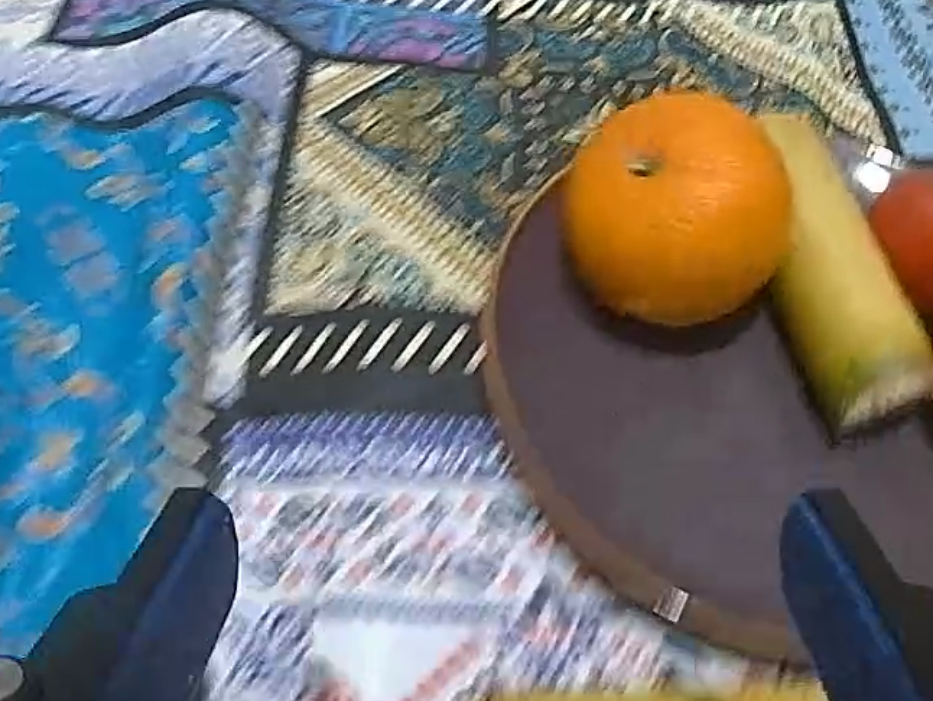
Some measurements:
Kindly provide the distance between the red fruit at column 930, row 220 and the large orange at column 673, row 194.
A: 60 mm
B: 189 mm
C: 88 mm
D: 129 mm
C
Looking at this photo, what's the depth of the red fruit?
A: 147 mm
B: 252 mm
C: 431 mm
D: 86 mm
B
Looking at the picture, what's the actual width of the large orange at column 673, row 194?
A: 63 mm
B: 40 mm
A
